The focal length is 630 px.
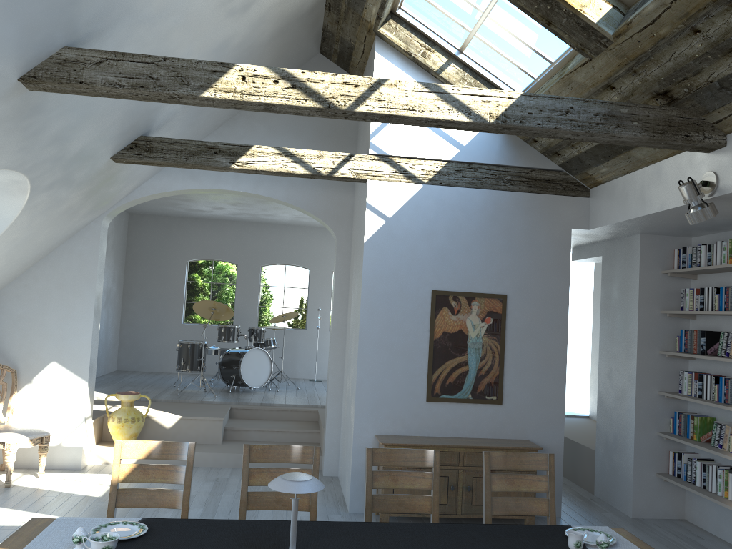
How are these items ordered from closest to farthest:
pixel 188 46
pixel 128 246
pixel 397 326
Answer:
1. pixel 188 46
2. pixel 397 326
3. pixel 128 246

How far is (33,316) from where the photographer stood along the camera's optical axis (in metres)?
6.77

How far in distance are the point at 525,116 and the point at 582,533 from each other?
99.5 inches

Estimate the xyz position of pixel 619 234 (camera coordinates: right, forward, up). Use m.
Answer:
(2.57, 6.44, 0.40)

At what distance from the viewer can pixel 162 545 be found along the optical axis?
9.32 ft

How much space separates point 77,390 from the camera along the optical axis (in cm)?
678

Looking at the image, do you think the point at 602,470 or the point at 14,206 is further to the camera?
the point at 602,470

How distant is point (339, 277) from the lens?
7.18m

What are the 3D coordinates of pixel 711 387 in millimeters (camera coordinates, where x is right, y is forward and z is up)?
(3085, 5658, -1011)

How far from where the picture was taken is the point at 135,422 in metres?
7.15

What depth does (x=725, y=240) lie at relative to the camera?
19.2ft

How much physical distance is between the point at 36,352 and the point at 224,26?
160 inches

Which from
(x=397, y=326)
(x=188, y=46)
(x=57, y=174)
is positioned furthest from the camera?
(x=397, y=326)

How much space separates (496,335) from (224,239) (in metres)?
7.36

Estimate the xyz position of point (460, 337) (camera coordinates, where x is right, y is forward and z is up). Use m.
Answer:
(0.89, 6.01, -0.60)

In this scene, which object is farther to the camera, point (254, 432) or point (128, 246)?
point (128, 246)

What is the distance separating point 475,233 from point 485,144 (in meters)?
0.88

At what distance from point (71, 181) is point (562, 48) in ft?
14.2

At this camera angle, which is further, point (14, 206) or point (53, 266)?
point (53, 266)

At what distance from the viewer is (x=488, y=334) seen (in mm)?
6046

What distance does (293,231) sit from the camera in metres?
12.3

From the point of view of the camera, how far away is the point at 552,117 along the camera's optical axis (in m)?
4.16

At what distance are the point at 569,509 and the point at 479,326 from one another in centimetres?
209
